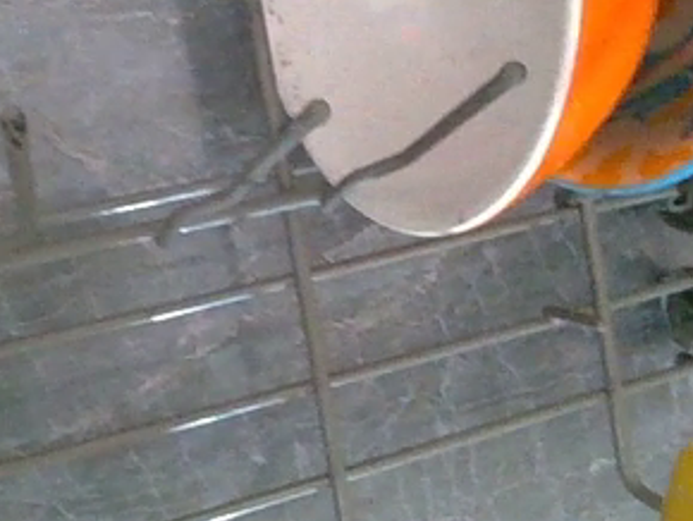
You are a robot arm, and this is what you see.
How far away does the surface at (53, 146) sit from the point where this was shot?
252 mm.
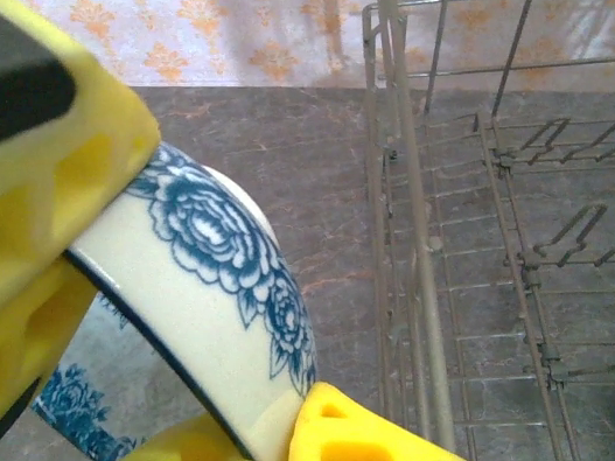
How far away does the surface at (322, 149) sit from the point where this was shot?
502 mm.
